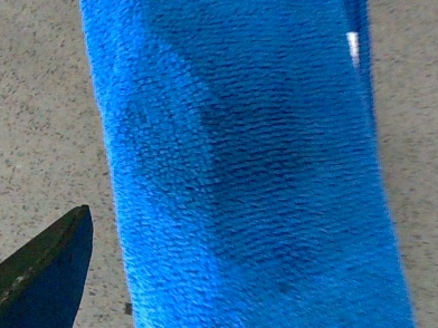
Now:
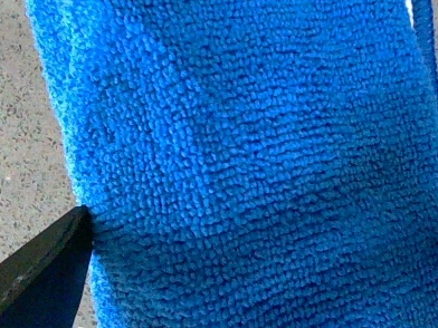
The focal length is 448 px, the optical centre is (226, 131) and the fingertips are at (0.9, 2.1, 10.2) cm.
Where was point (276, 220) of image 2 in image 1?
[253, 178]
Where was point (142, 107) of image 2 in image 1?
[167, 99]
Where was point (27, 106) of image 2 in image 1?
[38, 104]
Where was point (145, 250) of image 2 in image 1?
[166, 193]
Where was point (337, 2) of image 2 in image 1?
[300, 35]
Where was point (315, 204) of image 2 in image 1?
[279, 169]
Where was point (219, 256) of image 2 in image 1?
[216, 197]
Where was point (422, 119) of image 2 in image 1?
[356, 118]
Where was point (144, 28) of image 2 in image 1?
[171, 46]
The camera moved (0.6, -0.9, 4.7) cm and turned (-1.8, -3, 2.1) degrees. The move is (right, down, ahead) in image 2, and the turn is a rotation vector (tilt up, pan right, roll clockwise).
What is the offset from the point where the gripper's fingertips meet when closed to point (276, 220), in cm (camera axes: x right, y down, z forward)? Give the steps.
Same point in image 1: (253, 178)
Lens distortion: small
Corrected for the turn = (253, 178) rotated by (1.8, 3, -2.1) degrees = (278, 163)
Parallax in y = 163 - 220 = -57 px
Pixels from centre = 163 - 131 = 32 px
Depth = (focal length * move down - pixels from centre * move ahead) / parallax = (448 * (-0.9) - 32 * 4.7) / (-57) = (-403.2 - 150.4) / (-57) = -553.6 / (-57) = 9.7 cm
Right of the camera = (x - centre x) * depth / focal length = (276 - 226) * 9.7 / 448 = 1.1 cm
Down from the camera = (y - centre y) * depth / focal length = (220 - 131) * 9.7 / 448 = 1.9 cm
Offset = (right, down, depth) - fingertips = (1.1, 1.9, 9.7) - (0.9, 2.1, 10.2) = (0.2, -0.2, -0.5) cm
Between the fingers? yes
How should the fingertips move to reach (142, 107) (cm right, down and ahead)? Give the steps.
Same point in image 1: (167, 99)
Lens distortion: small
Corrected for the turn = (167, 99) rotated by (1.8, 3, -2.1) degrees = (189, 87)
Parallax in x = 189 - 142 = 47 px
Pixels from centre = 189 - 226 = -37 px
Depth = (focal length * move right - pixels from centre * move ahead) / parallax = (448 * 0.6 - (-37) * 4.7) / 47 = (268.8 - (-173.9)) / 47 = 442.7 / 47 = 9.4 cm
Right of the camera = (x - centre x) * depth / focal length = (142 - 226) * 9.4 / 448 = -1.8 cm
Down from the camera = (y - centre y) * depth / focal length = (107 - 131) * 9.4 / 448 = -0.5 cm
Offset = (right, down, depth) - fingertips = (-1.8, -0.5, 9.4) - (0.9, 2.1, 10.2) = (-2.7, -2.6, -0.8) cm
Between the fingers? no
